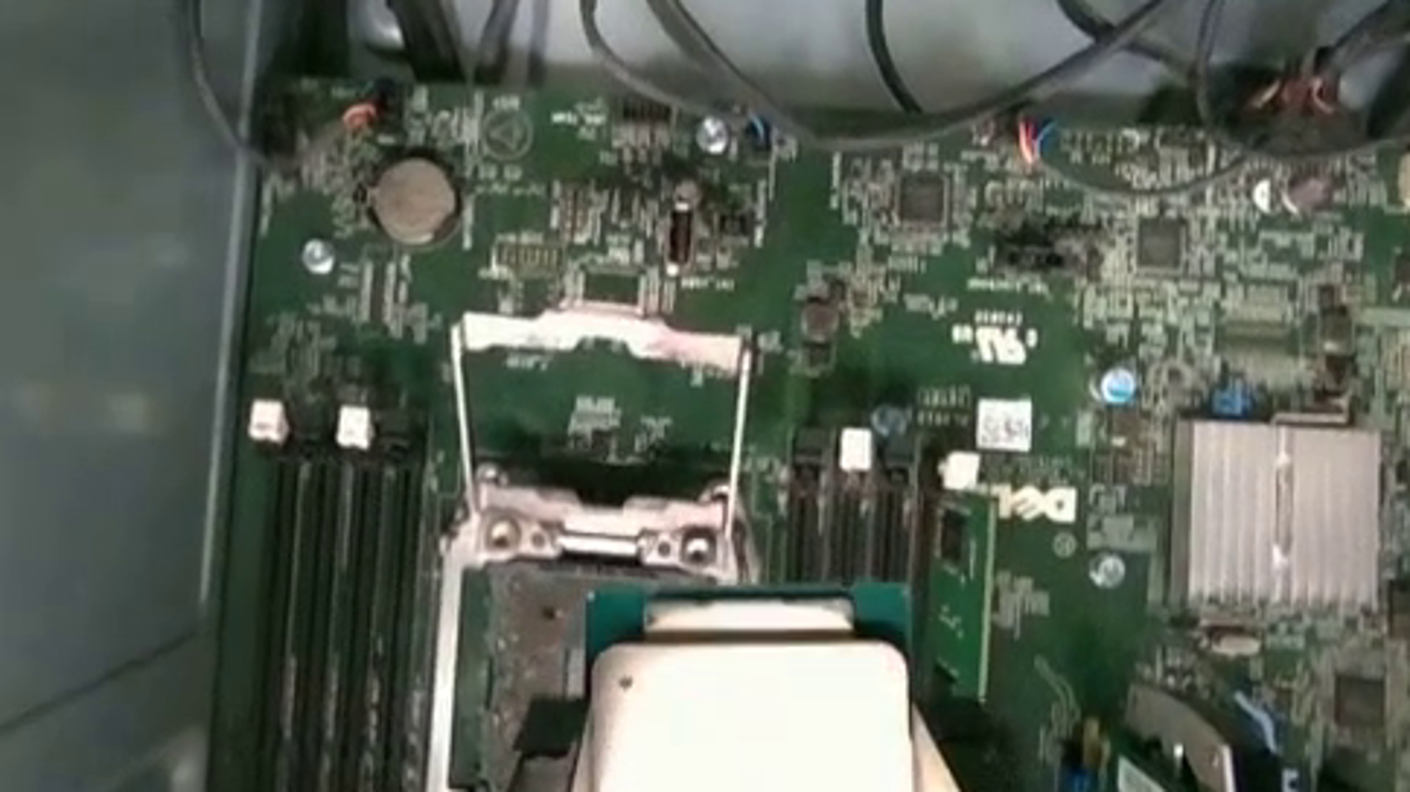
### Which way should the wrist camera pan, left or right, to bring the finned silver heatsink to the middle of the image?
right

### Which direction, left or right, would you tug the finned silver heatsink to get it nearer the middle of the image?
left

